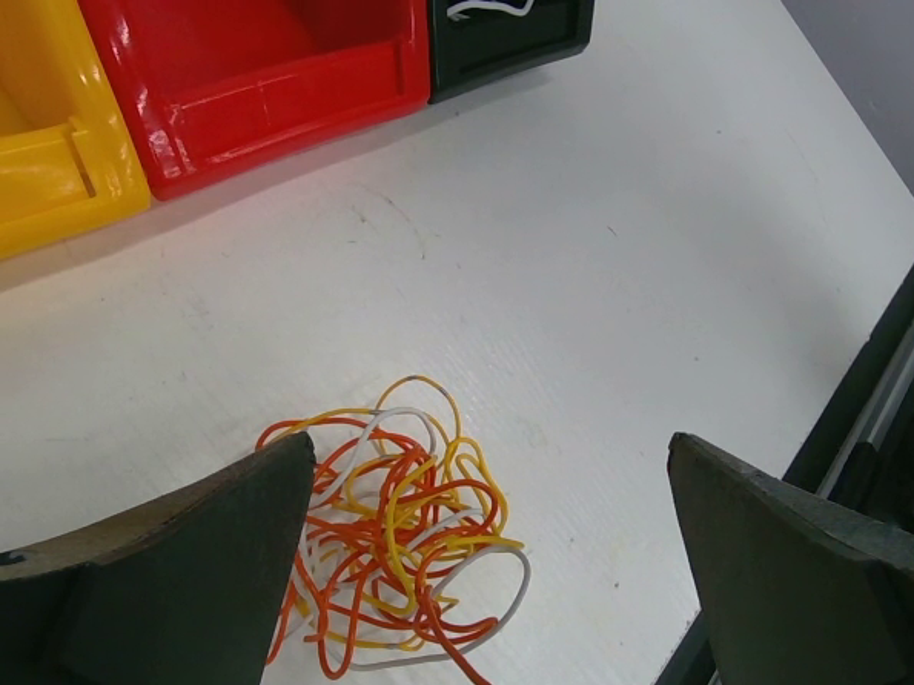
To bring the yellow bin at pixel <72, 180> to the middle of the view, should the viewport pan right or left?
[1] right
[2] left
2
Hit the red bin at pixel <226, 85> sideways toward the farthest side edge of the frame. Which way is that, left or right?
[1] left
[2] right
2
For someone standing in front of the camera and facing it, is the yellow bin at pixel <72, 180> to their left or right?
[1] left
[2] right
2
